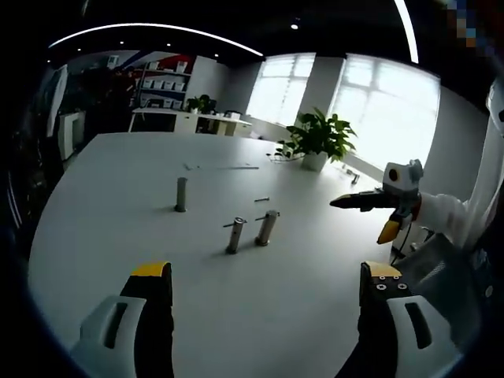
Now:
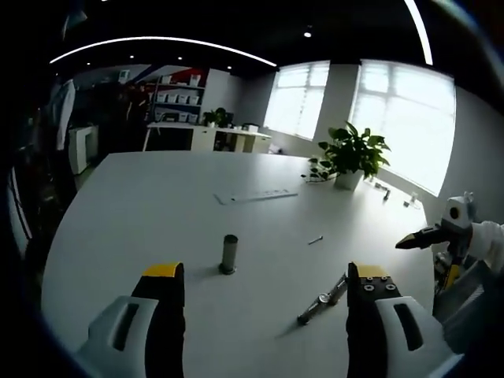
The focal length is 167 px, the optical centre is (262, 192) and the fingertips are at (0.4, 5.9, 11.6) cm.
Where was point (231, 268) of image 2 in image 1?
[182, 207]
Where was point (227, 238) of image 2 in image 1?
[180, 179]
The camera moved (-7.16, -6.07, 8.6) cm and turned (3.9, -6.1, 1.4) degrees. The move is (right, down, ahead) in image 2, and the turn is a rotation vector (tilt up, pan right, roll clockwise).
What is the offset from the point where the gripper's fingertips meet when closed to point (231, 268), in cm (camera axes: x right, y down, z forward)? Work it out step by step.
Match in image 1: (182, 207)
Lens distortion: too large to triangulate
Depth by eye ≈ 22.8 cm
Right of the camera ≈ -4.7 cm
Down from the camera ≈ 11.5 cm
Offset = (right, down, depth) − fingertips = (-4.7, 11.5, 22.8) − (0.4, 5.9, 11.6) = (-5.1, 5.6, 11.2) cm
Between the fingers? no
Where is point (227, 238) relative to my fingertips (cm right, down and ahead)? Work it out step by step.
Match in image 1: (180, 179)
Lens distortion: small
With the camera's turn undone = (180, 179) rotated by (-3.9, 6.1, -1.4) degrees = (201, 192)
Disparity in y = 192 − 238 = -46 px
Pixels from centre = 192 − 192 = 0 px
Depth = (focal length × move down − pixels from centre × move ahead) ÷ disparity = (167 × (-6.07) − 0 × 8.6) ÷ (-46) = (-1013.69 − 0) ÷ (-46) = -1013.69 ÷ (-46) = 22.0 cm
Right of the camera ≈ -4.8 cm
Down from the camera ≈ 6.3 cm
Offset = (right, down, depth) − fingertips = (-4.8, 6.3, 22.0) − (0.4, 5.9, 11.6) = (-5.2, 0.4, 10.4) cm
Between the fingers? no
